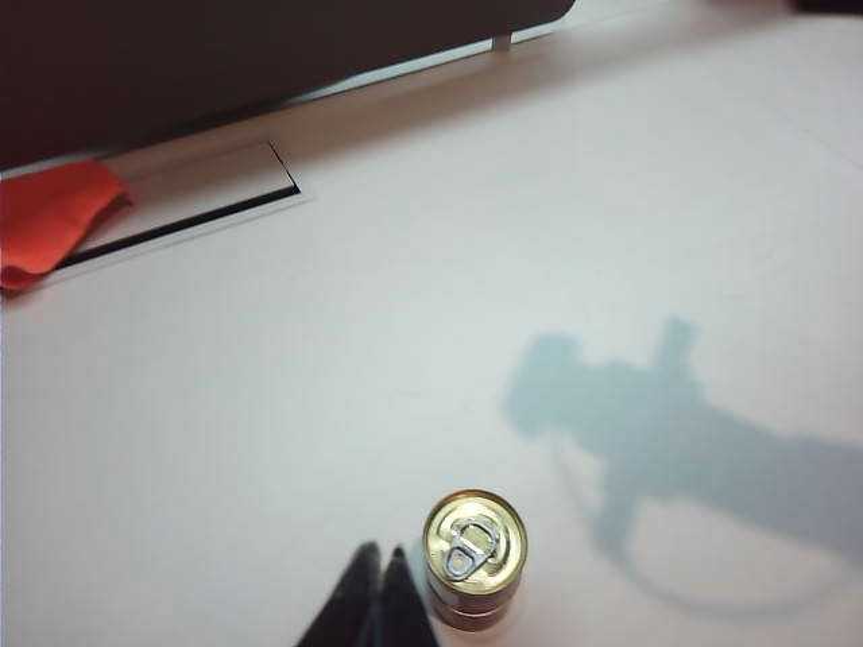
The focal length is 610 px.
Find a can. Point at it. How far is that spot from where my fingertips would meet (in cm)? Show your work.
Where the fingertips would meet: at (383, 570), depth: about 9.5 cm
Can: at (475, 538), depth: about 31.9 cm
Ahead = object depth - fingertip depth = 31.9 - 9.5 = 22.4 cm
Right of the fingertips: about 2.6 cm
Down from the fingertips: about 7.3 cm
Distance = sqrt(ahead^2 + right^2 + down^2) = sqrt(22.4^2 + 2.6^2 + 7.3^2) = 23.7 cm
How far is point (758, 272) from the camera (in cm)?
53.7
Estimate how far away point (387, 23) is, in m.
0.653
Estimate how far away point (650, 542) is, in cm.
39.0
